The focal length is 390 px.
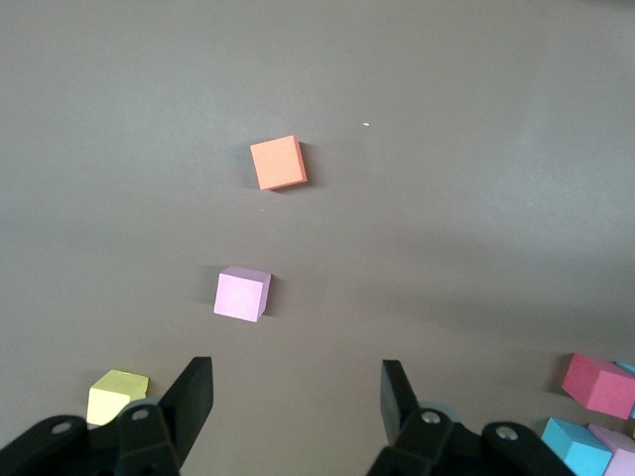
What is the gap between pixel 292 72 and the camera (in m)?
0.551

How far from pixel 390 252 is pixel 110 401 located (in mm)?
482

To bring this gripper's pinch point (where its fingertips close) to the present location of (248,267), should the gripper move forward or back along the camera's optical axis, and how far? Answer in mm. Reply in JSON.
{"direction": "forward", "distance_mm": 431}

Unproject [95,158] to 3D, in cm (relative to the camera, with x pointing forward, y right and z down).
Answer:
(58.1, -34.3, -12.8)

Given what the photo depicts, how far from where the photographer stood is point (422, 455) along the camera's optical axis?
9.1 centimetres

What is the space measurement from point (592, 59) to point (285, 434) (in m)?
0.727

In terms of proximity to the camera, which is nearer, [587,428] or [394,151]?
[394,151]

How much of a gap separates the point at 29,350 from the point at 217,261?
1.178 feet

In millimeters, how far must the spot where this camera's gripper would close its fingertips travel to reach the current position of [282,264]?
432

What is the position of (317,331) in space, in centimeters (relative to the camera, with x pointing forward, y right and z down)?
(60.5, -0.4, 14.1)

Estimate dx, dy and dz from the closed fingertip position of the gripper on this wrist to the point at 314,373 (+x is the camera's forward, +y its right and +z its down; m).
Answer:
(0.451, 0.000, 0.148)

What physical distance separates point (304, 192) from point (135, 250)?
280 millimetres

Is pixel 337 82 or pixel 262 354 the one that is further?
pixel 262 354

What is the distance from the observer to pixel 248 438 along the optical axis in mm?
637

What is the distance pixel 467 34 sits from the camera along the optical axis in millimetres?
533

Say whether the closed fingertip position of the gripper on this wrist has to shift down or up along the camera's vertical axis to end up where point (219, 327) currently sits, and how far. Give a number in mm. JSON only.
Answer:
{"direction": "down", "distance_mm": 74}

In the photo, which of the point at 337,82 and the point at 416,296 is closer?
the point at 337,82

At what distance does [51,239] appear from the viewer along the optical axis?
603 millimetres

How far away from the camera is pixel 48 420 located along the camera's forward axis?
0.341 ft

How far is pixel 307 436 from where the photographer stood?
2.071 ft

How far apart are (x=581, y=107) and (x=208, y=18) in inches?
21.49

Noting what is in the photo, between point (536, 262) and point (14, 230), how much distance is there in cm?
81.1

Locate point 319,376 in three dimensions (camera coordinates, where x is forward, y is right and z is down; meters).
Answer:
(0.615, -0.001, 0.215)

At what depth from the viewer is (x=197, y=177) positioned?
1.898ft

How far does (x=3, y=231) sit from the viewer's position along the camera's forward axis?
1.984ft
